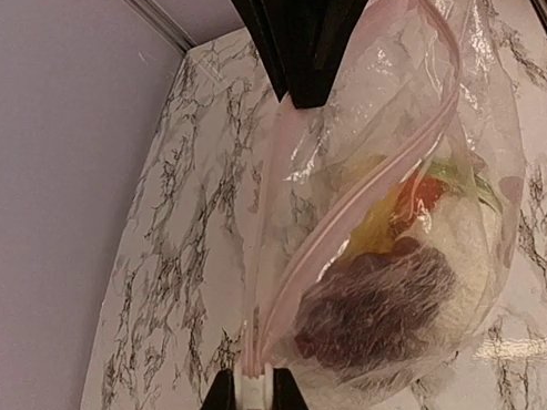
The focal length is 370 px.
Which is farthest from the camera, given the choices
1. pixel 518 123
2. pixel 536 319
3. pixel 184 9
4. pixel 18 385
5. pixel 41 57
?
pixel 184 9

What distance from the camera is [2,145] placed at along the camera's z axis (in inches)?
18.72

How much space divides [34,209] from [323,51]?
56.1 cm

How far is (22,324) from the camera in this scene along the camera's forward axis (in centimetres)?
47.8

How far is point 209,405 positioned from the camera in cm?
7.4

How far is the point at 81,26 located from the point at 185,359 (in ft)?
2.053

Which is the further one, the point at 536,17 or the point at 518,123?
the point at 536,17

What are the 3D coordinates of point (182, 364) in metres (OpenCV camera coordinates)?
(-0.117, 0.211, 0.454)

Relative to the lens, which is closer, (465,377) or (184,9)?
(465,377)

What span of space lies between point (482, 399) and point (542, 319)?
0.290 ft

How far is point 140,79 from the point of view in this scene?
724mm

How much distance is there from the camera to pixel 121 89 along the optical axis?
26.86 inches

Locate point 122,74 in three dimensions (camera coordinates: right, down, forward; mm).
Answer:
(-305, -264, 685)

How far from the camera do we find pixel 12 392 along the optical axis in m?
0.439

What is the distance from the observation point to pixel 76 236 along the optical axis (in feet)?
1.900

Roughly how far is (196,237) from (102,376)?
0.283 metres

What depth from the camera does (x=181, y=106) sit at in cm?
71.1

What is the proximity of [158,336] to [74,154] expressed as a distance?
1.135ft

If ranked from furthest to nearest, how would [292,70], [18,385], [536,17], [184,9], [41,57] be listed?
[184,9] → [41,57] → [18,385] → [536,17] → [292,70]

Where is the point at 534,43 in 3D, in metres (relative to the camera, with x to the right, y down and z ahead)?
(0.338, -0.200, 0.370)

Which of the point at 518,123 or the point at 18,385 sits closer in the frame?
the point at 518,123

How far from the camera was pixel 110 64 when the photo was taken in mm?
659

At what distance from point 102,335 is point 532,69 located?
2.425 ft
